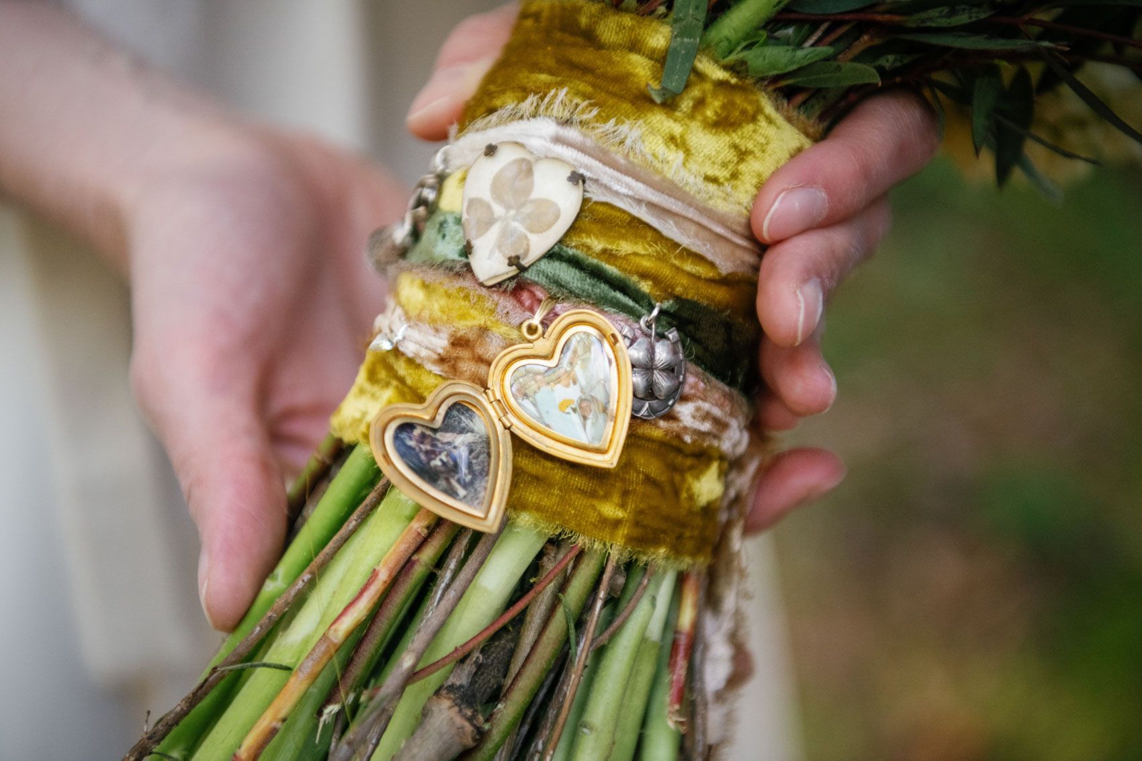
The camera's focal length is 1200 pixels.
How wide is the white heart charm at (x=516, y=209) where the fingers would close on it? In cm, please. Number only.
2.4
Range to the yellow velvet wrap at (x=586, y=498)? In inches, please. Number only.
8.1
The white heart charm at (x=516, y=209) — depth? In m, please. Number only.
0.207
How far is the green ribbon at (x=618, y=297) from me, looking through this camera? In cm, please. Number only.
21.0
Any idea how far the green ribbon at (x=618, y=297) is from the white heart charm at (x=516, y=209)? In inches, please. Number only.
0.9
